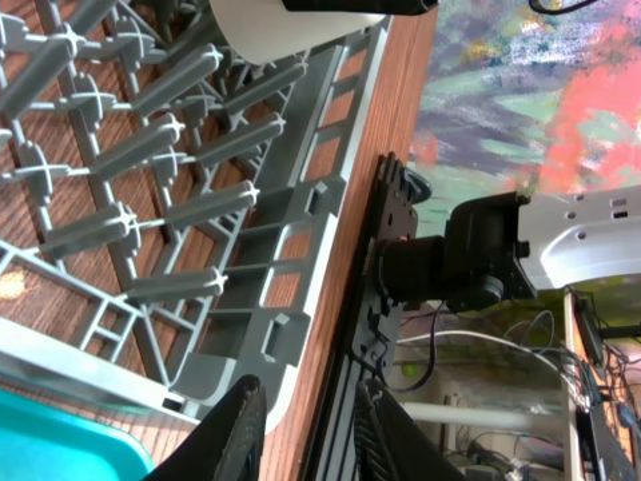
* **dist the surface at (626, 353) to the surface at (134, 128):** 160.0 centimetres.
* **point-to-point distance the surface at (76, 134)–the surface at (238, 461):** 24.3 centimetres.
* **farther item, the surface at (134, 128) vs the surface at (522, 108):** The surface at (522, 108).
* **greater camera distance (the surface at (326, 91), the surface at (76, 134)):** The surface at (326, 91).
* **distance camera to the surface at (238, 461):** 6.6 centimetres.
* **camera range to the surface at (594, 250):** 31.6 centimetres.
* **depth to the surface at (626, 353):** 137.4 centimetres.
